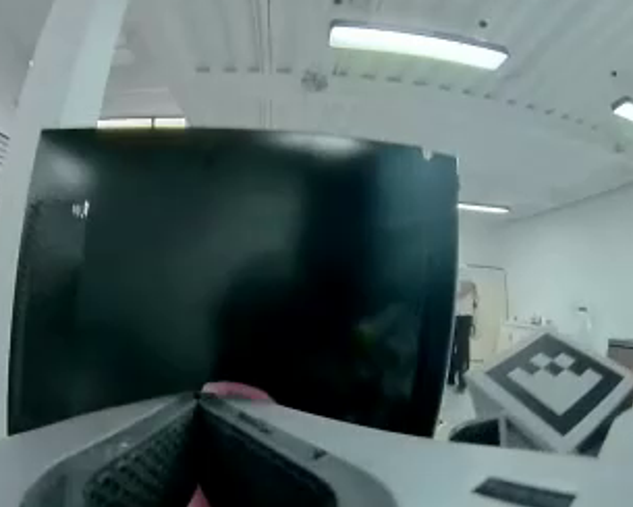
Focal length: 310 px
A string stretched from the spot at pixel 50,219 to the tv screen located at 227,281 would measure 7 inches.
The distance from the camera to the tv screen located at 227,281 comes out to 9 inches.
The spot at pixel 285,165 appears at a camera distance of 10 inches.
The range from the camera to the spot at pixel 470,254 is 249 inches.
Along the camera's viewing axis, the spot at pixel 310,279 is 10 inches out.
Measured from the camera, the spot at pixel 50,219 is 8 inches away.
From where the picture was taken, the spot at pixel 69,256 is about 8 inches away.
